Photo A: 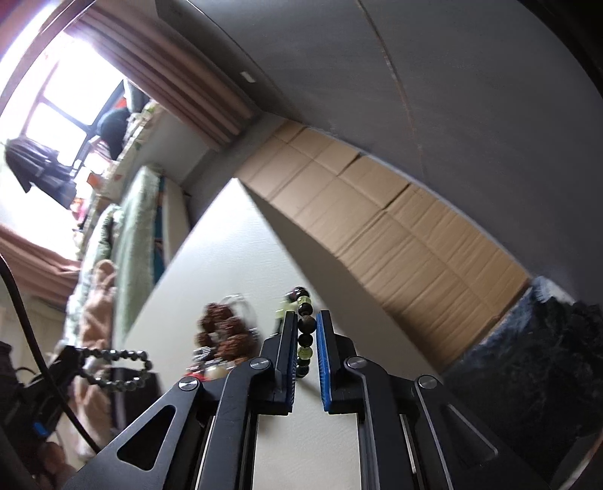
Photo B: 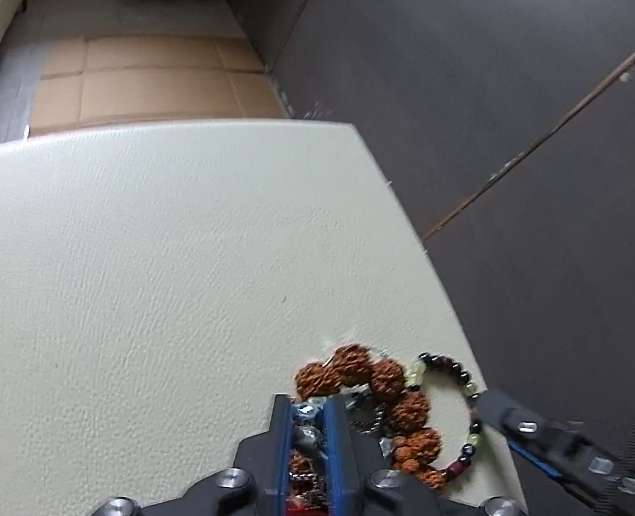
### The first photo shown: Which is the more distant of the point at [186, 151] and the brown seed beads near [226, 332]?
point at [186, 151]

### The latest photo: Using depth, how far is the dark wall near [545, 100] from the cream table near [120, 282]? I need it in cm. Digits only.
56.3

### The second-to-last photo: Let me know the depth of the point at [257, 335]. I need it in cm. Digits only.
18.1

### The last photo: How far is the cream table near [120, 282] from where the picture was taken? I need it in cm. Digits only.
14.5

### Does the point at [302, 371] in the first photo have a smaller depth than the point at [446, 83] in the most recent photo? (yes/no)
yes

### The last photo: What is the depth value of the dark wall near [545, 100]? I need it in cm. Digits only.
43.5

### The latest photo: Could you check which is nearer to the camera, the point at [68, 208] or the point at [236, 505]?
point at [236, 505]

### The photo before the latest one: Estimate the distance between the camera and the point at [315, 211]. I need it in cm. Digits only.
80.5

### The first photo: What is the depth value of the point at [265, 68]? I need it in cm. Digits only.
70.7

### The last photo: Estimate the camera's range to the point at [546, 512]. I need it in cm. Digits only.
44.4

